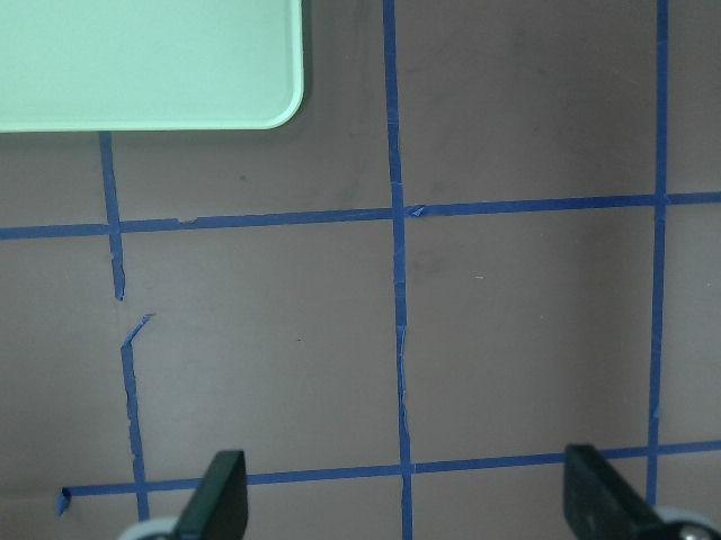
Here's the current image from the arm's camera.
Tell me the distance between the camera and the point at <641, 516>.
Answer: 0.110 meters
What's the camera's distance to the point at <88, 144>?
Answer: 0.436 meters
How far are the point at <88, 144> and the point at <462, 137> from each other?
Answer: 0.316 meters
What's the depth of the point at <462, 137> in this frame?
Answer: 0.453 meters
i need the depth for the point at <135, 98>
Answer: 0.432 meters
